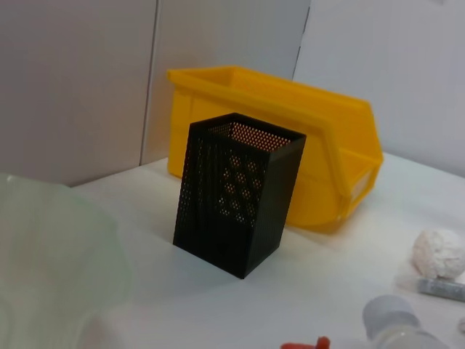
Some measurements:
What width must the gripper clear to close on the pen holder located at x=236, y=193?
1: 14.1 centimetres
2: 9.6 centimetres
2
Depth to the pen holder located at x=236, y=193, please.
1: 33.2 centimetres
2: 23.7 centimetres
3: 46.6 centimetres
1
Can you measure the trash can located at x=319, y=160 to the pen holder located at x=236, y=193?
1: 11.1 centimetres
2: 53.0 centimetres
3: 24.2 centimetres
1
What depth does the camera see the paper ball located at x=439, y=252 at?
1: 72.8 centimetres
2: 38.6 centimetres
2
